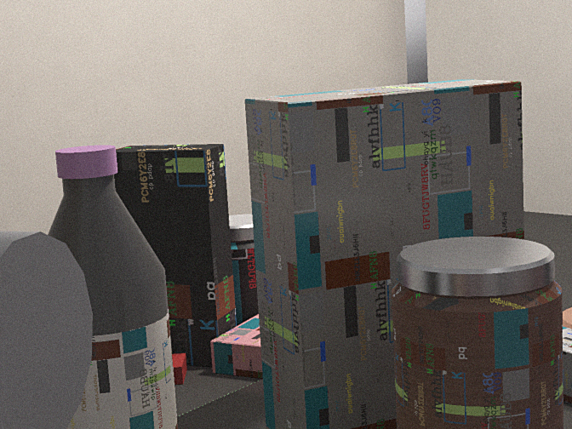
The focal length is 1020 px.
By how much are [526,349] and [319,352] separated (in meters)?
0.144

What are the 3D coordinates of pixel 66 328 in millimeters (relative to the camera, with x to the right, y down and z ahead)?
(-77, 40, 358)

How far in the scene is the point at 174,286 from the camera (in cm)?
83.6

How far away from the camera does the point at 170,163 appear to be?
816mm

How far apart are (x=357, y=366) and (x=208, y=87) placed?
719 mm

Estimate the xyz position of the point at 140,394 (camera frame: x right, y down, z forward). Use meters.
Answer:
(-0.072, 0.089, 0.504)

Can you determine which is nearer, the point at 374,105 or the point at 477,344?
the point at 477,344

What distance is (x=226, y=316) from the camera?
33.31 inches

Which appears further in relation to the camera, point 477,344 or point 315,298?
point 315,298

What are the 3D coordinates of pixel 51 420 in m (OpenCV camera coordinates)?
(-0.081, 0.071, 0.348)

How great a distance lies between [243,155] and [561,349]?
33.17 inches

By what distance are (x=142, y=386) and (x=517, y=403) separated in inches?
7.25

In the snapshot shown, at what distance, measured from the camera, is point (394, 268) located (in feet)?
2.006

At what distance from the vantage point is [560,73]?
4.464 feet

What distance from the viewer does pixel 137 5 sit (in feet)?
3.872

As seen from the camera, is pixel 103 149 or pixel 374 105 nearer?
pixel 103 149

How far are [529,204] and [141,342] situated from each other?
3.331 feet

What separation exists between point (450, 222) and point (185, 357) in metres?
0.294

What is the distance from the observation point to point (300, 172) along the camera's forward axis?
1.893 feet

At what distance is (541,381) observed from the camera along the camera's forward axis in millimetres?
501

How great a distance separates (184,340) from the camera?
84.2 cm
